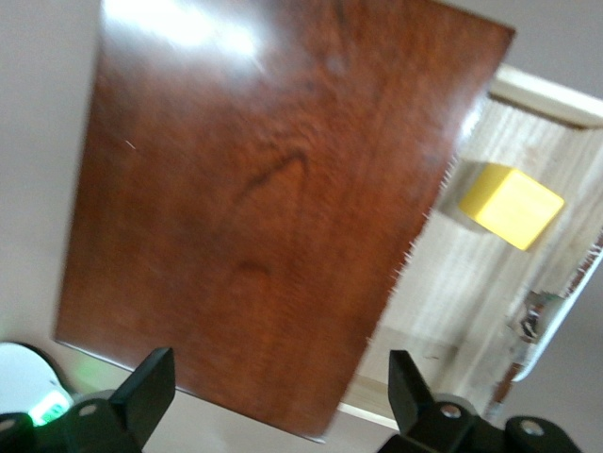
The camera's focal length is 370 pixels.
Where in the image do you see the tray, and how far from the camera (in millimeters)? (452, 283), 357 mm
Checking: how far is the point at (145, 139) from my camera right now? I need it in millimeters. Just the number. 263
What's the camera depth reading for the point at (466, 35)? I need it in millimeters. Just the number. 222
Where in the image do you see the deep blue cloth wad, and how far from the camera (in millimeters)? deep blue cloth wad not found
